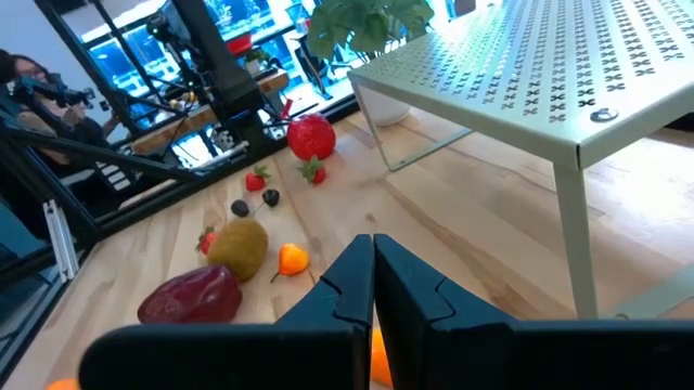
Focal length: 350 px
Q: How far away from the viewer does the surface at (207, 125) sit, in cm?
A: 167.9 centimetres or so.
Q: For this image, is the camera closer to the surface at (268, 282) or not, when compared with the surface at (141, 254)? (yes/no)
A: Yes.
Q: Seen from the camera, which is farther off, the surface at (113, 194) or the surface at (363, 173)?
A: Looks like the surface at (113, 194).
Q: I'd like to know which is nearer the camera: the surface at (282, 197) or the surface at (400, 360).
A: It's the surface at (400, 360).
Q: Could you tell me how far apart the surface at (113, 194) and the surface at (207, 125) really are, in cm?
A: 56.3 centimetres or so.
